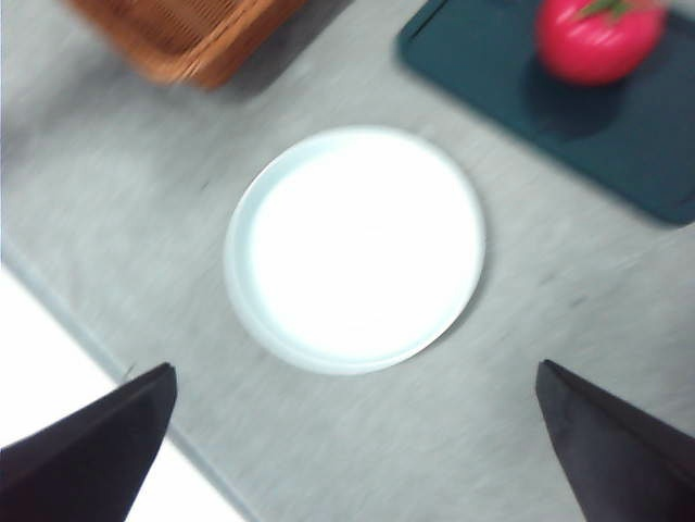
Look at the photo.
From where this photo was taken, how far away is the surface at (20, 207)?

43.5 centimeters from the camera.

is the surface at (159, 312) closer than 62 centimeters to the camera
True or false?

true

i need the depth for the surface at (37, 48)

It's 48.7 centimeters away.

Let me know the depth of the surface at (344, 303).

About 35.7 centimeters.

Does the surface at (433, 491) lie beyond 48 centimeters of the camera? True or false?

false

